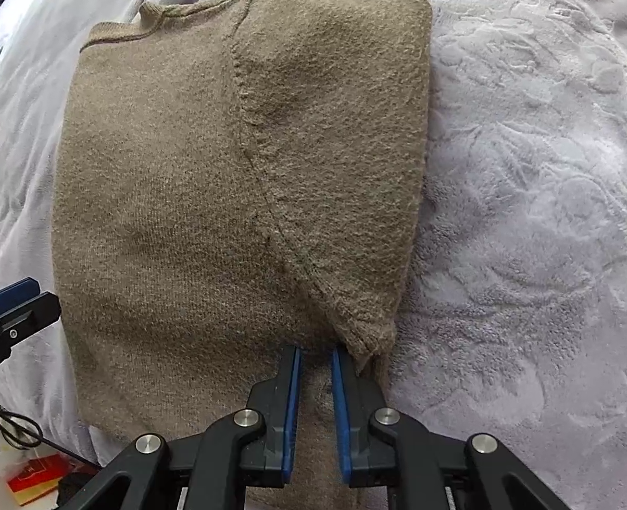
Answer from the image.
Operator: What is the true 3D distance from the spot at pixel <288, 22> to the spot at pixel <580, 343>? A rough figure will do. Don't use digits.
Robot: One hundred eighty-six millimetres
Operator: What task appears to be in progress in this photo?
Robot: A robot appears to be folding a garment on a bed-like surface.
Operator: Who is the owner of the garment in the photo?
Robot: The photo does not show who owns the garment, so this cannot be determined.
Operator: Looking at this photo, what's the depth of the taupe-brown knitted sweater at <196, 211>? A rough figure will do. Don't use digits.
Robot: One hundred twenty-five millimetres
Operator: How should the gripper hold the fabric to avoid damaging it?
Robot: Gently, without pulling or snagging.
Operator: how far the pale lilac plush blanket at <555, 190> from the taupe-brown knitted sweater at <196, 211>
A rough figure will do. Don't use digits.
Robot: One hundred fifty-four millimetres
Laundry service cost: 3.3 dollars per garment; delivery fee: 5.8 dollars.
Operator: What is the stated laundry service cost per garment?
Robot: The stated laundry service cost is 3.3 dollars per garment.
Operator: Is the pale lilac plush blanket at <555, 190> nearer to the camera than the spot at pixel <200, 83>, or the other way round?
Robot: The pale lilac plush blanket at <555, 190>
